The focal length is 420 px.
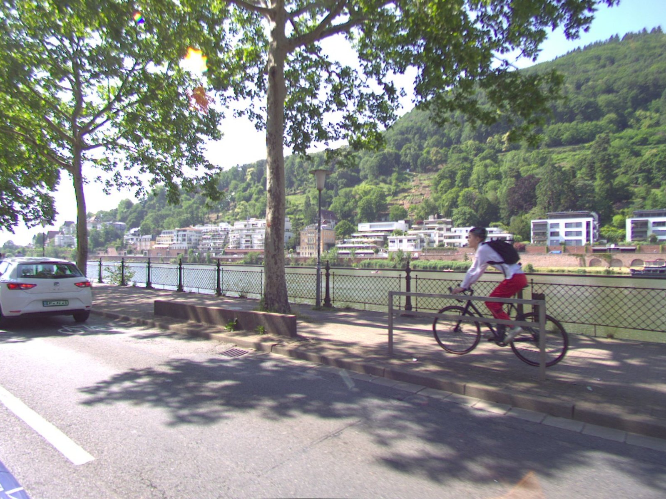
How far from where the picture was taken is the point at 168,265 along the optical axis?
1670 centimetres

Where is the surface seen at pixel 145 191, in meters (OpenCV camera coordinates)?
(-8.86, -2.66, 19.10)

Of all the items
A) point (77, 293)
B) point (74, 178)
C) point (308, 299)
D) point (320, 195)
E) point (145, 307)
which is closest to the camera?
point (77, 293)

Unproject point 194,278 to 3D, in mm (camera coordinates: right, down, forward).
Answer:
(-5192, 1063, 15307)

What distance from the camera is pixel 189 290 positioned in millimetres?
14951

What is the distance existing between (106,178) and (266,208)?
49.4 feet

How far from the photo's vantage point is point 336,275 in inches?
449

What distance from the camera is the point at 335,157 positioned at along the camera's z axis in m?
14.1

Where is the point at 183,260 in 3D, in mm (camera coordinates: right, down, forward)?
(-5881, 429, 16006)

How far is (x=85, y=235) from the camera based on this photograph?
686 inches

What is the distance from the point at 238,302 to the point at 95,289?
364 cm

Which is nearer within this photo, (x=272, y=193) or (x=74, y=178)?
(x=272, y=193)

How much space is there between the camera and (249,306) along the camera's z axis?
33.0ft

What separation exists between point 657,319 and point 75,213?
1940 cm

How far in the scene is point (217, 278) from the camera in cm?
1460

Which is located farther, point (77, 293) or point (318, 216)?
point (318, 216)

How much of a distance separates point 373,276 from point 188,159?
561 inches

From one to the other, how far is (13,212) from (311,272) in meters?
36.0

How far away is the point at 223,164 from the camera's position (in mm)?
20463

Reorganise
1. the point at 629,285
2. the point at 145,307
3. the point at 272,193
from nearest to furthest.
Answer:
the point at 629,285 → the point at 272,193 → the point at 145,307

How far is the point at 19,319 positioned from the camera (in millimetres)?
7750

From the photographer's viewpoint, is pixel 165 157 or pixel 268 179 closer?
pixel 268 179

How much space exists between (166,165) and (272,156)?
1504 centimetres
